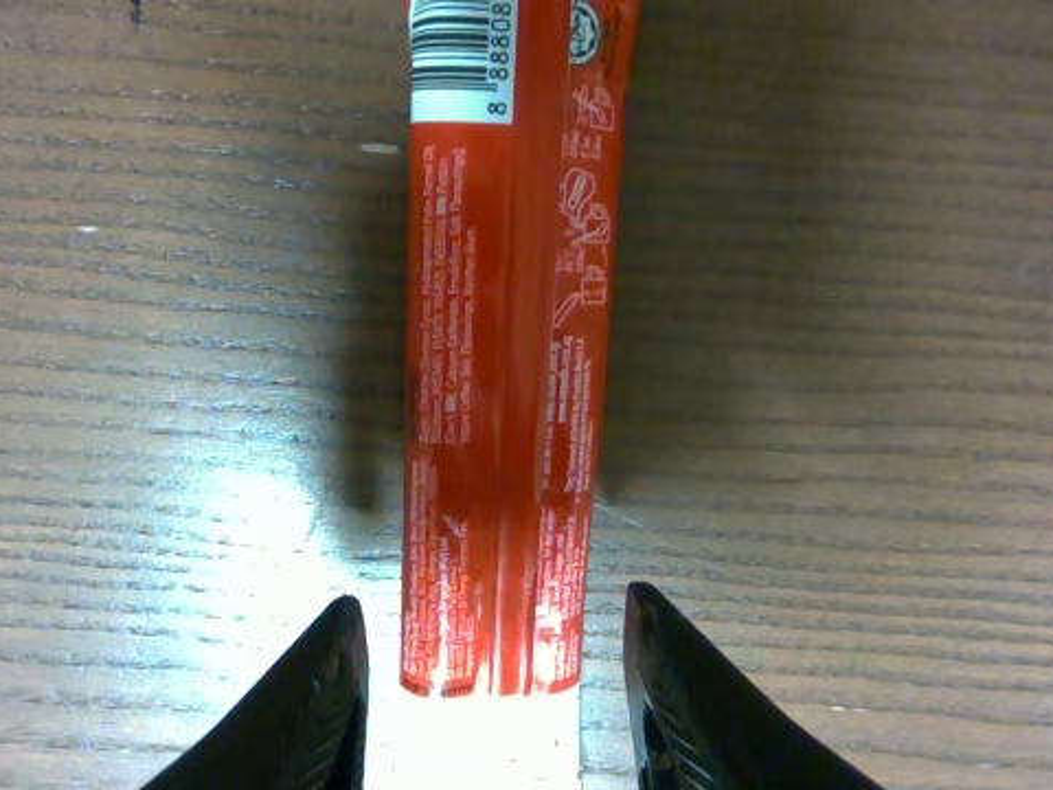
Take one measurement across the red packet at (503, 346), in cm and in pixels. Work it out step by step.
Physical size ~ 2.6 cm
Edges: (408, 346), (606, 348)
Apparent size = sqrt((606 - 408)**2 + (348 - 346)**2) = 198 px
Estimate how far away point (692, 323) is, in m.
0.109
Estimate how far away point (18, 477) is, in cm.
11.2
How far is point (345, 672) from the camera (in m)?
0.078
